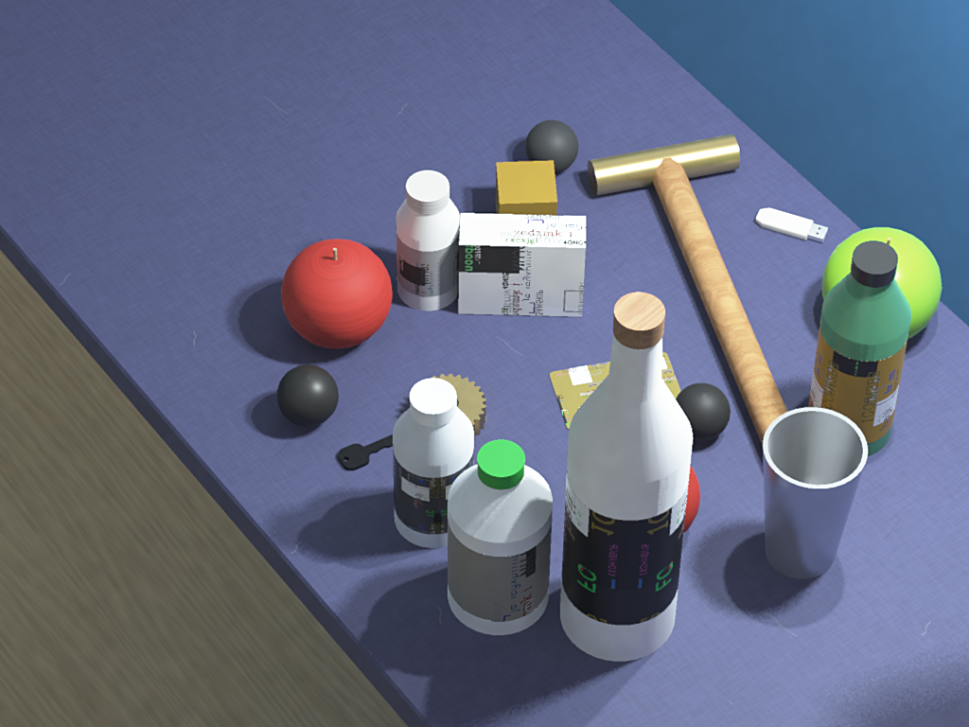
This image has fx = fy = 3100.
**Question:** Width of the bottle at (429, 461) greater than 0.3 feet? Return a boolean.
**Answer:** false

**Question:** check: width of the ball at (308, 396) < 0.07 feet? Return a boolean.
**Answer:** false

